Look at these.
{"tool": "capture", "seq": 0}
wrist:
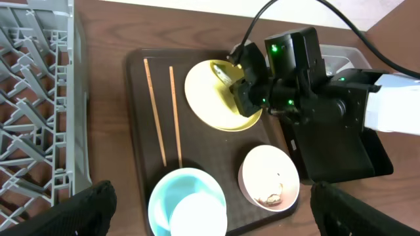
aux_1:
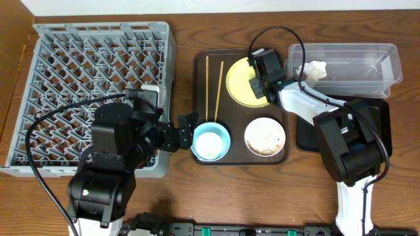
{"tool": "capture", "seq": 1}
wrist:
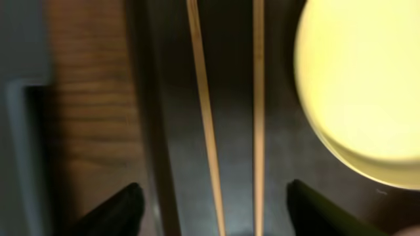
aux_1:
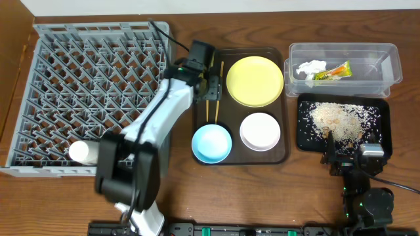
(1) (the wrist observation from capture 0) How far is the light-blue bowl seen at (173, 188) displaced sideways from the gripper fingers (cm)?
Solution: 5.8 centimeters left
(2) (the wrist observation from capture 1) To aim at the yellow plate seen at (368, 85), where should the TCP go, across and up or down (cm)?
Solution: 12.6 centimeters right; 2.1 centimeters up
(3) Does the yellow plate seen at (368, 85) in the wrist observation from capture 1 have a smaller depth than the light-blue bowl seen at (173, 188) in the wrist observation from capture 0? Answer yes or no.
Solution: yes
